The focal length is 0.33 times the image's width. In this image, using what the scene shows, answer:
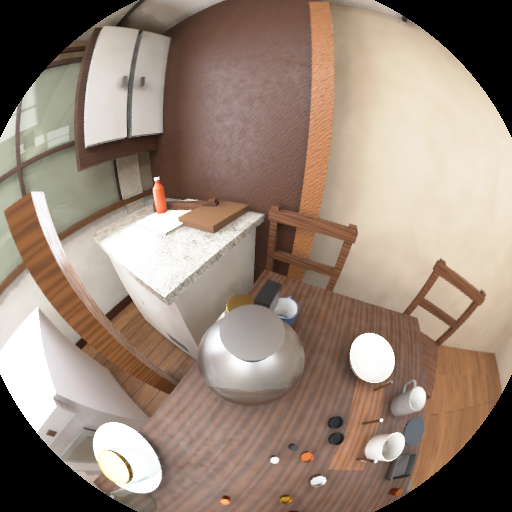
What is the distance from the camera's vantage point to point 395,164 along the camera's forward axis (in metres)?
0.639

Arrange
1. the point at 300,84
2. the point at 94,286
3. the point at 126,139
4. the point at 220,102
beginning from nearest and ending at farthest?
the point at 300,84
the point at 220,102
the point at 126,139
the point at 94,286

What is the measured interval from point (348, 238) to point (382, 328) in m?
0.443

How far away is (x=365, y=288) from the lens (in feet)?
3.723

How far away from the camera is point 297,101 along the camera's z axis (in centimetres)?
53.6

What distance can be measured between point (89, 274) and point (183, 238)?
3.772 feet

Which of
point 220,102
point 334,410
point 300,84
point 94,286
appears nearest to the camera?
point 334,410

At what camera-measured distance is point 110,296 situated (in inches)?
46.53

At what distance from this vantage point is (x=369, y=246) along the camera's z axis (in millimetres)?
973

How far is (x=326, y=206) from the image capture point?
38.99 inches

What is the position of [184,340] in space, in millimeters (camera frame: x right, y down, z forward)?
(-413, 489, 840)

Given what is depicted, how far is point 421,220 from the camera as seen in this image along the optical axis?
0.696m

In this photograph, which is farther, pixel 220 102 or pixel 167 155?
pixel 167 155

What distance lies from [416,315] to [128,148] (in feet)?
8.846

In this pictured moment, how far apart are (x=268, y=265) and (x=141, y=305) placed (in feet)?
3.102

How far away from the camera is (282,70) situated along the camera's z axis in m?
0.454

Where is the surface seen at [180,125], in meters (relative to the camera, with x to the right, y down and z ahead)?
(-0.513, -0.887, 0.835)

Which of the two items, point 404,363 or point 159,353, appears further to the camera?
point 159,353

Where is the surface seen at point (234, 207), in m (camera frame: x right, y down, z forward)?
(-0.119, -0.269, 0.913)

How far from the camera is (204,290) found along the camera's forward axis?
2.307 ft

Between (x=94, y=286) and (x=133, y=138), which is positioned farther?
(x=94, y=286)

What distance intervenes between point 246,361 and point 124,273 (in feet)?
3.063

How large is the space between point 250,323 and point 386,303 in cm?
139.0
